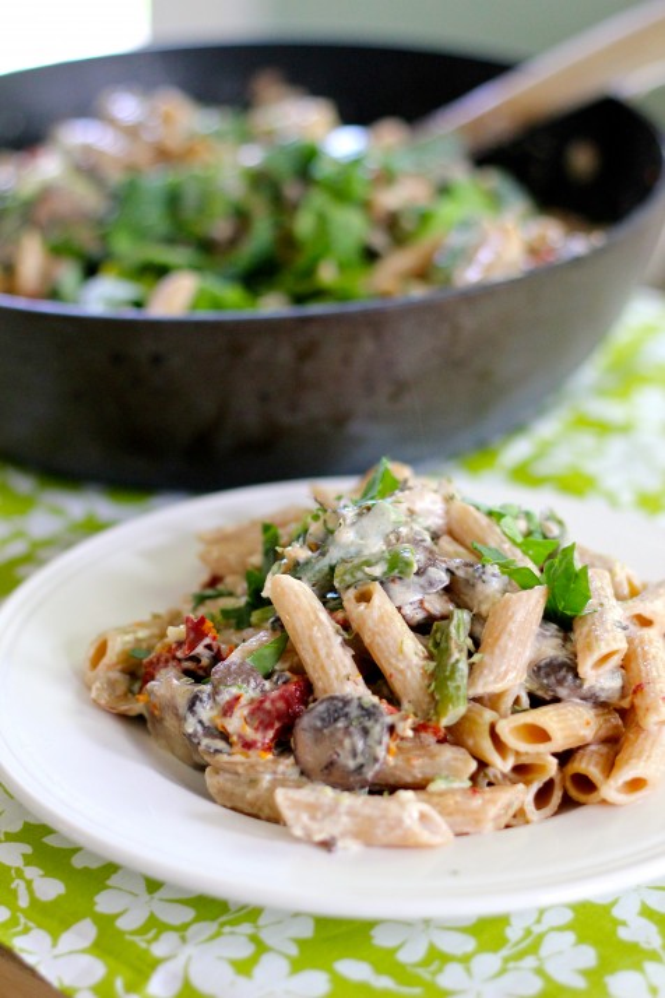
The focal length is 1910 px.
The image puts the chopped sun dried tomato at [274, 714] at a depth of 53 cm.
Edge to edge, the green asparagus piece at [450, 666] spans 1 cm.
The distance from the camera to the mushroom piece at [341, 741] comes out to 51 cm.
Along its longest axis, the penne pasta at [361, 818] measures 5 cm.
